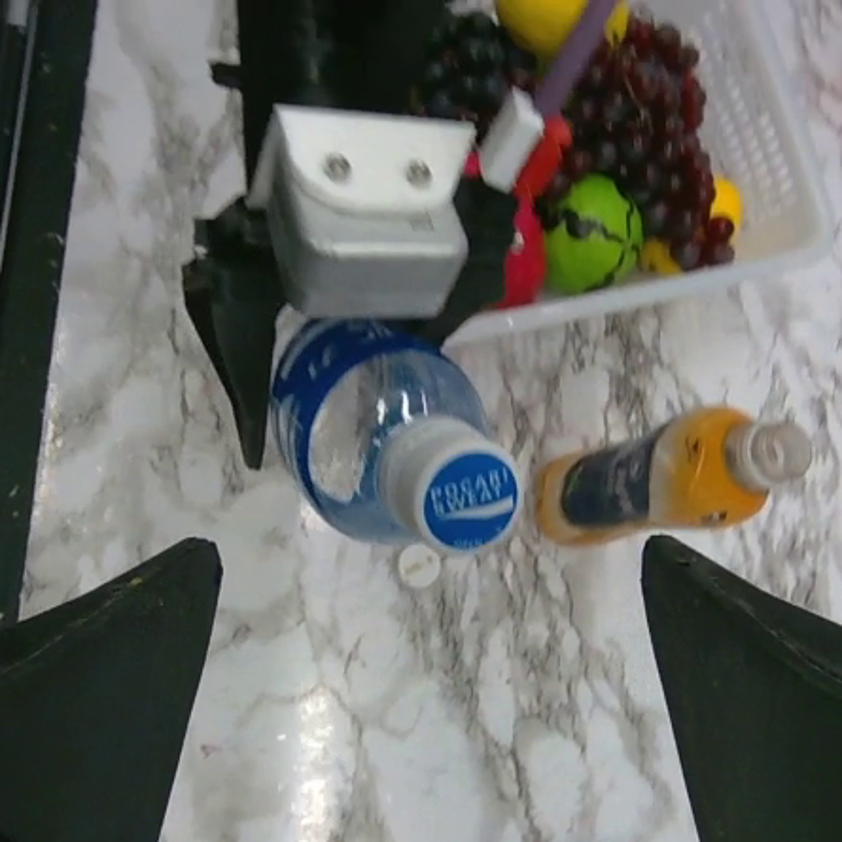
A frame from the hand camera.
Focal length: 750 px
Is less or more of the bottle at pixel <702, 472> found on the photo's right half than on its left half?
[a] more [b] less
[a] more

If the camera's far clipping plane were pulled steadily inward, which of the white cap at pixel <449, 483> or the bottle at pixel <702, 472> would get clipped first?
[a] the white cap [b] the bottle
[b] the bottle

In the image, which direction should the bottle at pixel <702, 472> be nudged to increase its distance from the white cap at pixel <449, 483>, right or left?
[a] right [b] left
[a] right

